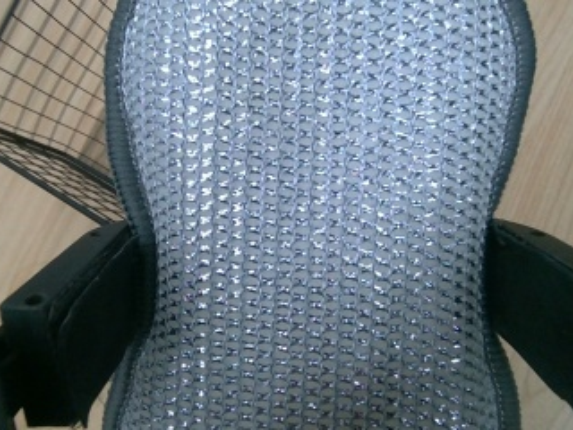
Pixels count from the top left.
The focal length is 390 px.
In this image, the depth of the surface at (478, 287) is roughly 84 mm.
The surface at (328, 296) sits 78 mm from the camera.
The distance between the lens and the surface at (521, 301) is 77 mm.
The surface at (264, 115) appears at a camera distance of 75 mm.
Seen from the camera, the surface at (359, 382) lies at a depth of 80 mm.
